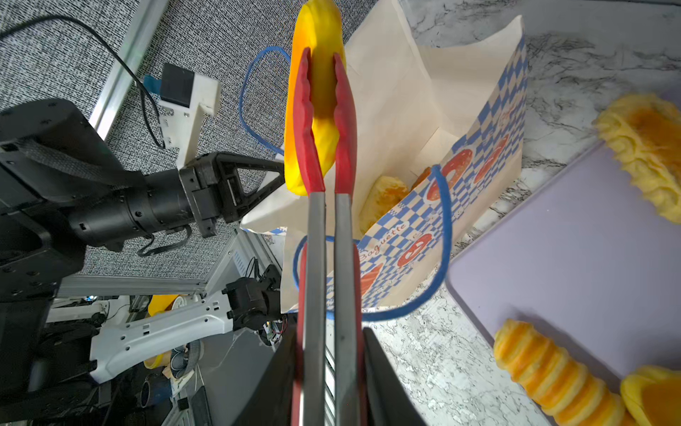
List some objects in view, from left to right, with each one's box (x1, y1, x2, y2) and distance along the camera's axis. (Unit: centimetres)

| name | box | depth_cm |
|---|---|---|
| checkered paper bag | [242, 0, 527, 312] | 38.1 |
| spiral bread roll | [494, 319, 636, 426] | 25.6 |

